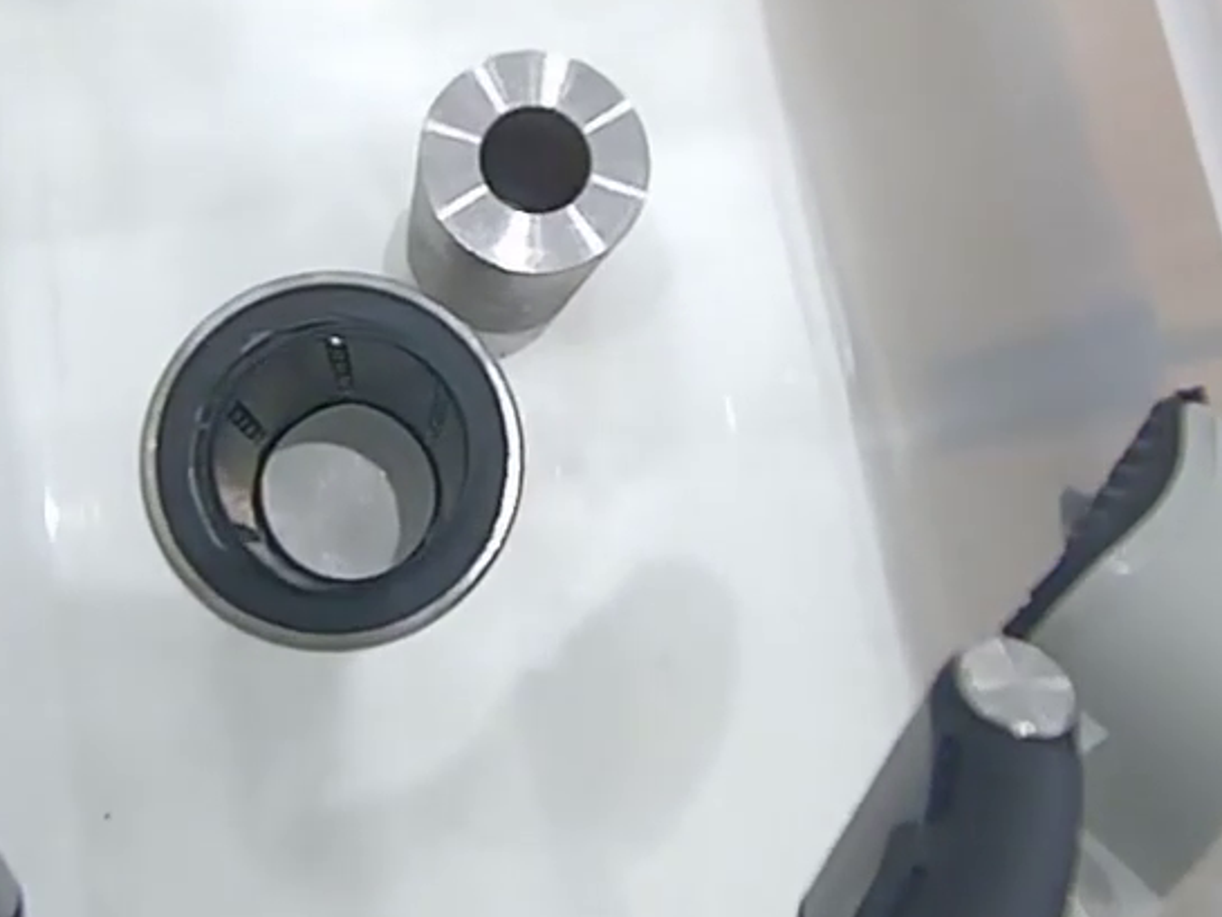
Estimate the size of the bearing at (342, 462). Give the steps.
Actual span ≈ 5.1 cm
Edges: (142, 462), (521, 462)
Apparent span = 521 − 142 = 379 px
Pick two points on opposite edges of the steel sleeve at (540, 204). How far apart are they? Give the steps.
Actual span ≈ 3.8 cm
Edges: (431, 104), (602, 262)
Apparent span = √((602 − 431)² + (262 − 104)²) = 233 px
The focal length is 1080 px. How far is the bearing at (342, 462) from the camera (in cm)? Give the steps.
Distance = focal length × actual span ÷ apparent span = 1080 × 5.1 ÷ 379 = 14.5 cm
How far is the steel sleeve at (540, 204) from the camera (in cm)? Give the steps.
Distance = focal length × actual span ÷ apparent span = 1080 × 3.8 ÷ 233 = 17.6 cm
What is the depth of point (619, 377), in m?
0.22
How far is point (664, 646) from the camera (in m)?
0.21
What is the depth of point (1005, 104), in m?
0.17
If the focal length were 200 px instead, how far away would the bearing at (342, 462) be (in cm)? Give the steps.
Distance = focal length × actual span ÷ apparent span = 200 × 5.1 ÷ 379 = 2.7 cm
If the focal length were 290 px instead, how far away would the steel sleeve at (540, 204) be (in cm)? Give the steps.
Distance = focal length × actual span ÷ apparent span = 290 × 3.8 ÷ 233 = 4.7 cm
